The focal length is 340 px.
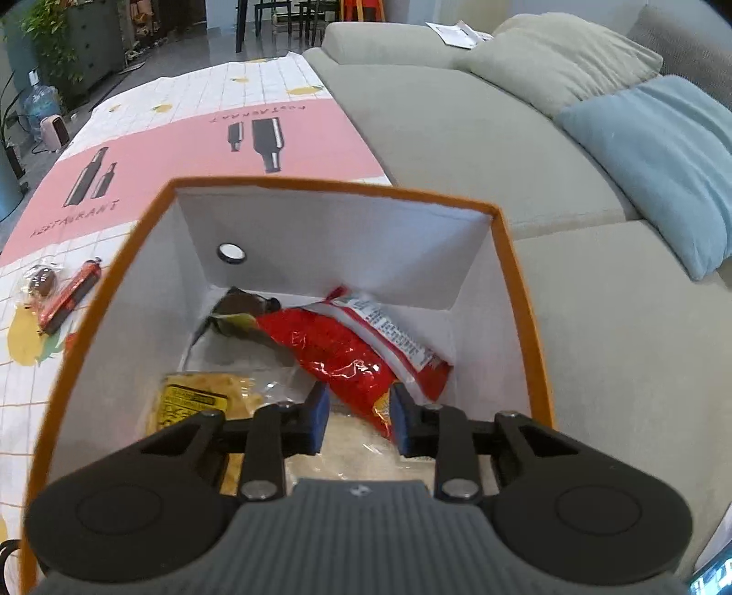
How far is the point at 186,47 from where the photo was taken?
103.63 inches

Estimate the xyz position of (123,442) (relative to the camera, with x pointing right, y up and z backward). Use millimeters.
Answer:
(-137, -77, -152)

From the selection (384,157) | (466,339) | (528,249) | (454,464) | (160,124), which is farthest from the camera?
(160,124)

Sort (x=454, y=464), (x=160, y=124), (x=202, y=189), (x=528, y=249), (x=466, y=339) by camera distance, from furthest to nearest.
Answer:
(x=160, y=124)
(x=528, y=249)
(x=466, y=339)
(x=202, y=189)
(x=454, y=464)

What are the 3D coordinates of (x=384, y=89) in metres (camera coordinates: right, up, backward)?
(0.046, 0.439, -0.583)

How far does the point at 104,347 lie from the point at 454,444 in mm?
166

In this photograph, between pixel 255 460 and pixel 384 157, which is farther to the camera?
pixel 384 157

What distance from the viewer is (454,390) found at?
232mm

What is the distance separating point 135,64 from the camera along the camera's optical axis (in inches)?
91.95

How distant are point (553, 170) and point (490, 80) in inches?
16.91

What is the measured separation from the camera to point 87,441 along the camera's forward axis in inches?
4.70

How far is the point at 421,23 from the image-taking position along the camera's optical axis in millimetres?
1724

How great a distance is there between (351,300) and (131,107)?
75.4cm

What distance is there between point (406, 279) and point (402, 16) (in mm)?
2544

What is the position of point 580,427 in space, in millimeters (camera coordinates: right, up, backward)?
(178, -96, -225)

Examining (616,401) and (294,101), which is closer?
(616,401)

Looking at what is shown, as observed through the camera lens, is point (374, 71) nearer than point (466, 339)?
No

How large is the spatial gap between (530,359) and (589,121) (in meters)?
0.607

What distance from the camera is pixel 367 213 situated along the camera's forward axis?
20.3cm

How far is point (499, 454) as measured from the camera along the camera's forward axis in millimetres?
78

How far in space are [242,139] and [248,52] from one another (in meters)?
2.806

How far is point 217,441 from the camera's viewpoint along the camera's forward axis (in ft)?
0.252

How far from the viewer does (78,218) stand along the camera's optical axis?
32.7cm
